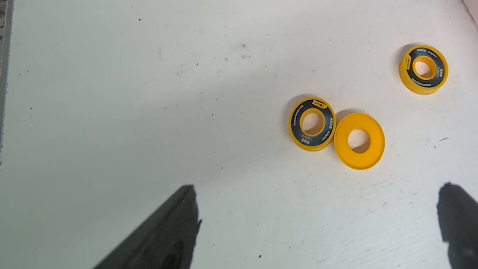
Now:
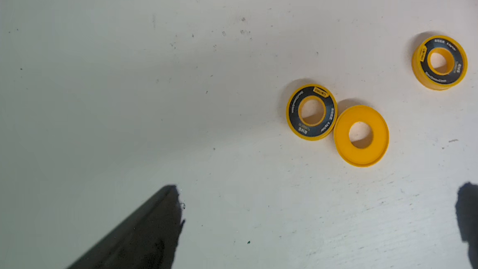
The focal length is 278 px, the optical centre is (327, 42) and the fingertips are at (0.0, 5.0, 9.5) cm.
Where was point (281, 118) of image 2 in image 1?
[284, 132]
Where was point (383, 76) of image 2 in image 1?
[374, 86]
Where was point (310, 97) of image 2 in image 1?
[310, 110]
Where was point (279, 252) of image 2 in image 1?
[290, 263]
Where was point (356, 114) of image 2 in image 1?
[353, 121]
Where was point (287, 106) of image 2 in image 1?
[289, 120]
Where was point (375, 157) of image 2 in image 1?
[374, 160]
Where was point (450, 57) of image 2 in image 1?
[432, 64]
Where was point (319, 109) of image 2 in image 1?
[319, 120]
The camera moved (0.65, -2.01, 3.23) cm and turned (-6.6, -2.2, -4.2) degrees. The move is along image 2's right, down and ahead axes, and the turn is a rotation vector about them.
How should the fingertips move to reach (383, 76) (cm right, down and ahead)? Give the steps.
Match in image 1: (374, 86)
Lens distortion: small, but non-square pixels can throw off triangulation
Estimated depth ≈ 31.4 cm
Right of the camera ≈ 6.3 cm
Down from the camera ≈ 3.6 cm
Offset = (right, down, depth) - fingertips = (6.3, 3.6, 31.4) - (0.0, 5.0, 9.5) = (6.3, -1.4, 21.9) cm
Between the fingers? no
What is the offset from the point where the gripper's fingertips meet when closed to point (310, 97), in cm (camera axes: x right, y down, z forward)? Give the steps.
Match in image 1: (310, 110)
Lens distortion: small, but non-square pixels can throw off triangulation
Estimated depth ≈ 29.4 cm
Right of the camera ≈ -1.8 cm
Down from the camera ≈ 5.5 cm
Offset = (right, down, depth) - fingertips = (-1.8, 5.5, 29.4) - (0.0, 5.0, 9.5) = (-1.8, 0.5, 19.9) cm
Between the fingers? no
